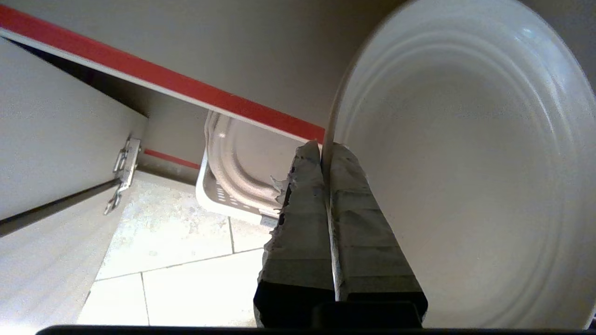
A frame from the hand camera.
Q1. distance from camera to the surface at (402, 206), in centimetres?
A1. ~17.3 centimetres.

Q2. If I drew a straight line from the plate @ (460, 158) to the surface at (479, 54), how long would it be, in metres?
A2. ~0.061 metres.

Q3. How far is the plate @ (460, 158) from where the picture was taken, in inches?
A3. ~7.1 inches.

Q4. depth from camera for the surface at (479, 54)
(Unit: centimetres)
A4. ~17.2 centimetres.

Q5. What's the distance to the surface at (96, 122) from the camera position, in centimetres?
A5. ~26.9 centimetres.

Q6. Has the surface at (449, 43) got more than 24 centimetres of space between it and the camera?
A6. No.

